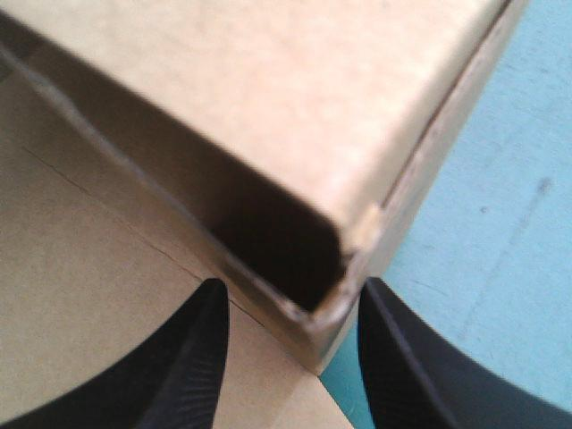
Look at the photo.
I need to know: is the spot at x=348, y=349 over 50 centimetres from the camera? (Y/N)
N
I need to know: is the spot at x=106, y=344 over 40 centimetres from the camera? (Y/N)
N
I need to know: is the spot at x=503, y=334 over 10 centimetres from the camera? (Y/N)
Y
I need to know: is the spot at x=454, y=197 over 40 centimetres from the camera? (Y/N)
N
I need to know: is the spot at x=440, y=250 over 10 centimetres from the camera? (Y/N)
Y
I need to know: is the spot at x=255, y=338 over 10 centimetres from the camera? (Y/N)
Y
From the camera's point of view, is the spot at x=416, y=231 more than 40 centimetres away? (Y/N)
N
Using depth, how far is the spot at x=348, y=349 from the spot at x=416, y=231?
approx. 7.5 centimetres
